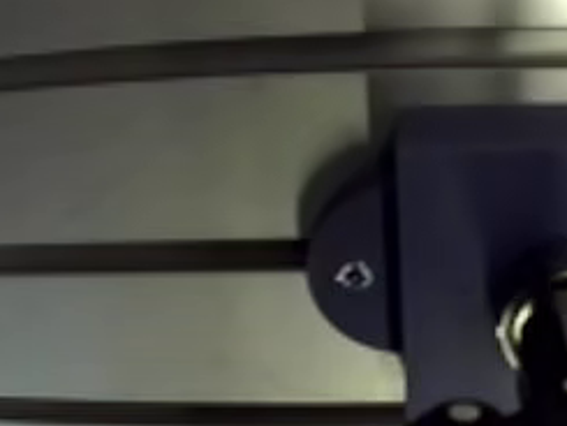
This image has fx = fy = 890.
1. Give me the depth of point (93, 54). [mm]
206 millimeters.
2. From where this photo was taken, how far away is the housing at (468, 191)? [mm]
175 millimeters.
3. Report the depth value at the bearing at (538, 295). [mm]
172 millimeters.
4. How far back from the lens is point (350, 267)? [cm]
20 centimeters.
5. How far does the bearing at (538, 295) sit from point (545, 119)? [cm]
4 centimeters.
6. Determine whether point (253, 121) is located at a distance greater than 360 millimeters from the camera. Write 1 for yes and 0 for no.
0
